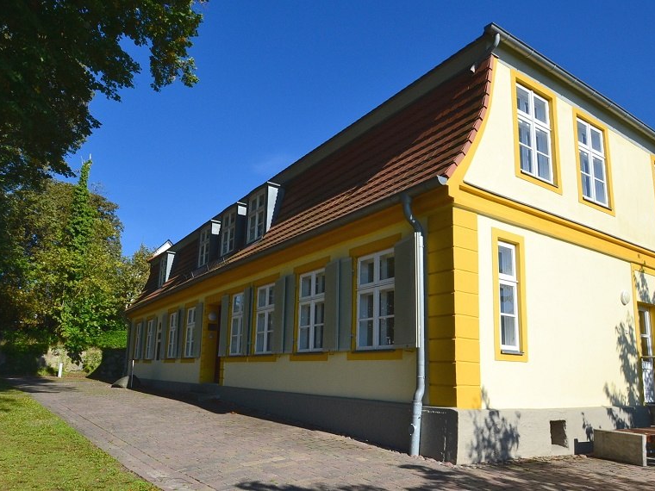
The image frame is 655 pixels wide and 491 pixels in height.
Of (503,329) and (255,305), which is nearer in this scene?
(503,329)

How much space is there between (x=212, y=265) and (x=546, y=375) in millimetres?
11519

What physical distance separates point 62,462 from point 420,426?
4.51 meters

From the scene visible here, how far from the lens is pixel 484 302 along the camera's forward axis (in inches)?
319

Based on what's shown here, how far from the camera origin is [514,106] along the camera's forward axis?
370 inches

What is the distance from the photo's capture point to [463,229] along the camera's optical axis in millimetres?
8107

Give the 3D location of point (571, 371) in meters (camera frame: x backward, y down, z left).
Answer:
(-9.16, 2.05, -3.97)

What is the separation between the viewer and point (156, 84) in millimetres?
12499

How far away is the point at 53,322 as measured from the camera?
103 feet

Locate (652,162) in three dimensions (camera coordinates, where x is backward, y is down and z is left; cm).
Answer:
(-1277, -188, -738)

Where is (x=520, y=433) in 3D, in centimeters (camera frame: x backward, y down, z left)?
(-803, 268, -275)

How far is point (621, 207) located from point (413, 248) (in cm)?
545

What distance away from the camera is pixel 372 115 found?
11.7 meters

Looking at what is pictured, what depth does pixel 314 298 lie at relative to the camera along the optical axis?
1122 cm

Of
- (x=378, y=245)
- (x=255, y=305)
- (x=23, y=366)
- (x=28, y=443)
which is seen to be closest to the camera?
(x=28, y=443)

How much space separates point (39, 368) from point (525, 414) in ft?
91.8

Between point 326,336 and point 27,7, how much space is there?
7.58m

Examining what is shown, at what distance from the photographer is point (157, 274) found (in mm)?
25656

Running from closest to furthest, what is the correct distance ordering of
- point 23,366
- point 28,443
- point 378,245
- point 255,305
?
point 28,443 < point 378,245 < point 255,305 < point 23,366

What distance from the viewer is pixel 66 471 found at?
20.2 ft

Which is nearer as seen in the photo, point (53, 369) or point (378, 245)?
point (378, 245)

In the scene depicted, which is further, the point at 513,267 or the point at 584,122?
the point at 584,122

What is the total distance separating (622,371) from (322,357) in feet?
17.9
